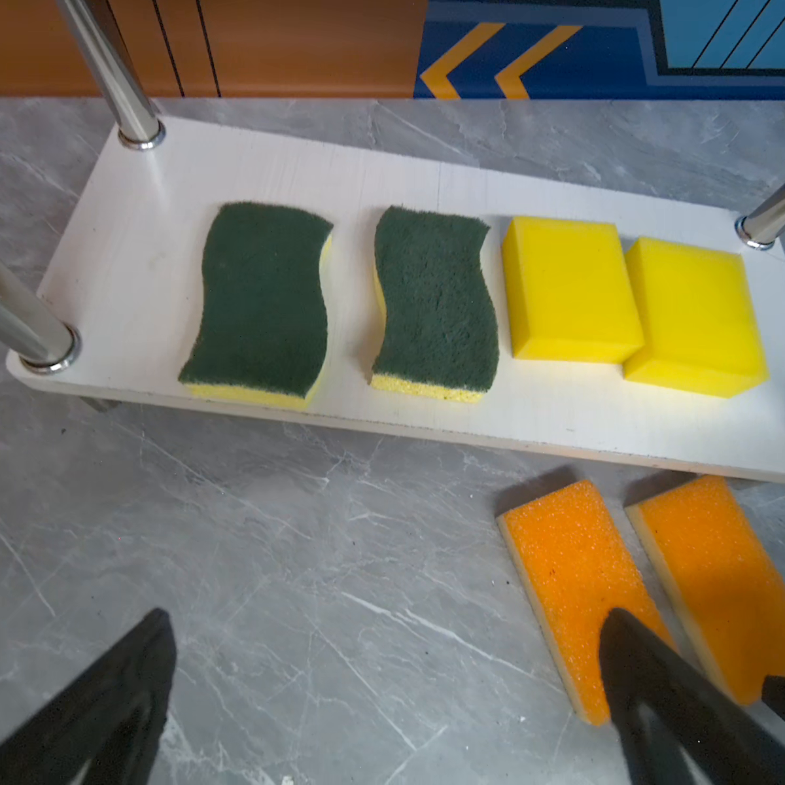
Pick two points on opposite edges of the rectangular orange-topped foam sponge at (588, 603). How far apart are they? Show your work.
Actual span ≈ 7.0 cm
Opposite edges: (540, 624), (642, 580)
Apparent span = √((642 - 540)² + (624 - 580)²) = 111 px
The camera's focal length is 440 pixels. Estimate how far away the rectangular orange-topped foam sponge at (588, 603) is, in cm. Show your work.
Depth = focal length · actual span / apparent span = 440 · 7.0 / 111 = 27.7 cm
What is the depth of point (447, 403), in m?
0.257
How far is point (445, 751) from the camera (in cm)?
24.9
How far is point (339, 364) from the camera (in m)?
0.259
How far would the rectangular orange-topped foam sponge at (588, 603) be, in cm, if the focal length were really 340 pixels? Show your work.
Depth = focal length · actual span / apparent span = 340 · 7.0 / 111 = 21.4 cm
